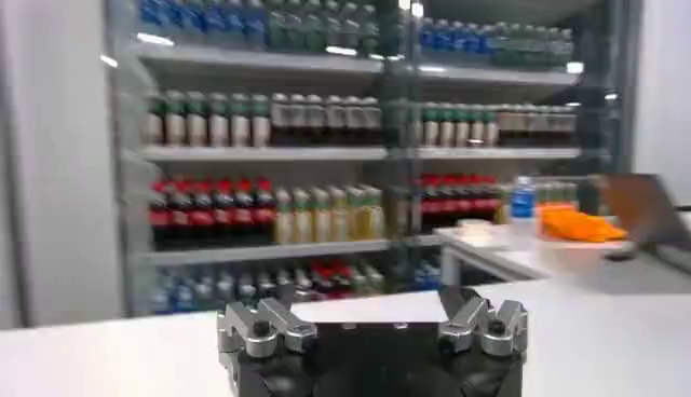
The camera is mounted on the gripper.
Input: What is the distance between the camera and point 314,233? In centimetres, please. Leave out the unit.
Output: 137.2
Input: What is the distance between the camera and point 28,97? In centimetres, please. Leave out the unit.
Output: 158.6
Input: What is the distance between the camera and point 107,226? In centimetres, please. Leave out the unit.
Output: 170.9
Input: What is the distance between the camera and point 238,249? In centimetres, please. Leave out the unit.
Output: 125.3
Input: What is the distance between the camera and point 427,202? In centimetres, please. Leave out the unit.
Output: 148.5
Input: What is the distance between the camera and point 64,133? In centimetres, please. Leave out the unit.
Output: 163.1
